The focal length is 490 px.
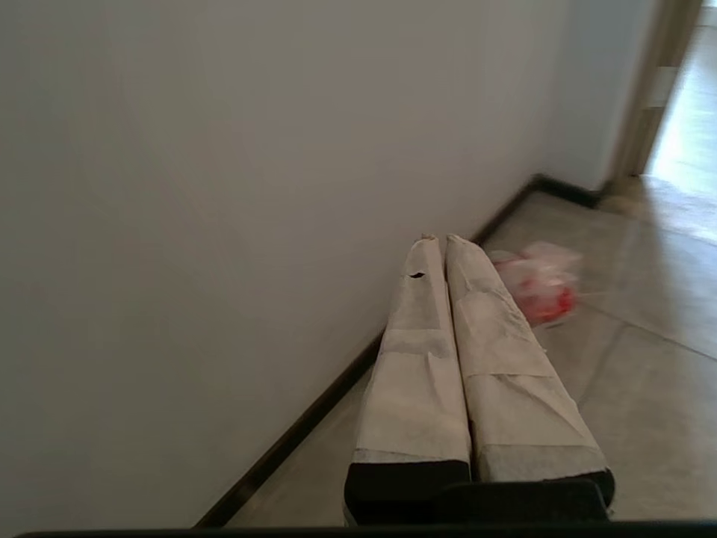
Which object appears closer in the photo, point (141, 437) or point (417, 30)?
point (141, 437)

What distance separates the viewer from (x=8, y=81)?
1.175ft

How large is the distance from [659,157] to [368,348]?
118.7 centimetres

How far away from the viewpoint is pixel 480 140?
0.99 m

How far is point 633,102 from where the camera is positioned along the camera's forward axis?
119.9cm

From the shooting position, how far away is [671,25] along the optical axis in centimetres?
110.1

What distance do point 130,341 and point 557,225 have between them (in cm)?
104.5

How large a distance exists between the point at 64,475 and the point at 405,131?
2.061ft

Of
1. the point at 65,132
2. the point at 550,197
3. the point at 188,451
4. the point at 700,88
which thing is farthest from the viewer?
the point at 700,88

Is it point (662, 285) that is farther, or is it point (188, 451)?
point (662, 285)

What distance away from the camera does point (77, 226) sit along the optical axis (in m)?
0.44

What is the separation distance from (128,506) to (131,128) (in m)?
0.47

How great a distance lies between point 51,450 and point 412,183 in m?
0.62

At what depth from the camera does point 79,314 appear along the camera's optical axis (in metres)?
0.47

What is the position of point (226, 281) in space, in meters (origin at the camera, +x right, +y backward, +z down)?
(-0.159, -0.609, 0.016)

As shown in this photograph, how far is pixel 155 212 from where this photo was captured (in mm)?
495

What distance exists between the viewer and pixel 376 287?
34.62 inches

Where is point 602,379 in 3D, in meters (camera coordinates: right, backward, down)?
(0.448, -0.855, 0.204)

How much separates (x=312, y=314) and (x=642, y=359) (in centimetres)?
62.5

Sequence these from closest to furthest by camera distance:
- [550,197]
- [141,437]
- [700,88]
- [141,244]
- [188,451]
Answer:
1. [141,244]
2. [141,437]
3. [188,451]
4. [550,197]
5. [700,88]

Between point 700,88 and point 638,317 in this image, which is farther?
point 700,88

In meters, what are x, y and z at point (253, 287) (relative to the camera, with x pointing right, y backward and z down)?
(-0.135, -0.647, 0.024)

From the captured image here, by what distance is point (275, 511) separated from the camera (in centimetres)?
74.8
